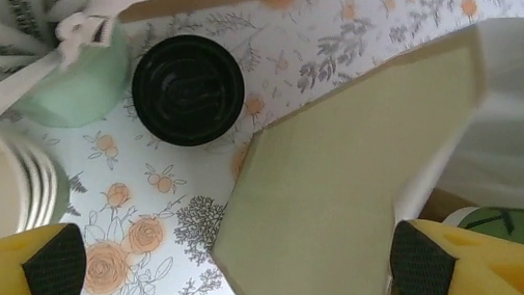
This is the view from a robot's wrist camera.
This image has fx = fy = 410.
What's the grasp width for the black lid? Roughly is fine.
Answer:
9 cm
checking depth order, the black lid or the paper bag at x=348, y=167 nearer the camera?
Answer:
The paper bag
